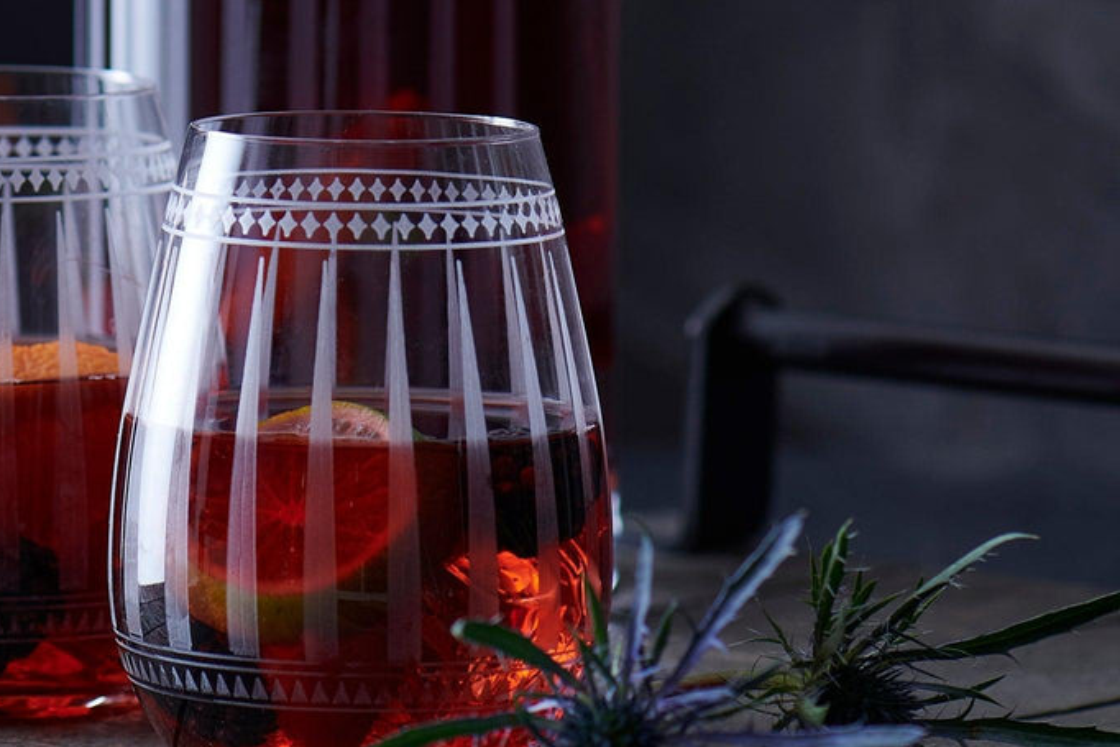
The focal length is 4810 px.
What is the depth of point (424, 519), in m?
0.820
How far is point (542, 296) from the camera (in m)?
0.840
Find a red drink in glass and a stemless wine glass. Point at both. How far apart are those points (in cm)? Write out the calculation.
Red drink in glass: at (375, 590), depth ≈ 81.7 cm
Stemless wine glass: at (353, 442), depth ≈ 82.0 cm
Offset across the image ≈ 2.5 cm
Depth offset = 82.0 - 81.7 = 0.3 cm
Total distance = √(offset across the image² + depth offset²) = √(2.5² + 0.3²) = 2.5 cm
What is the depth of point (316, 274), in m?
0.826
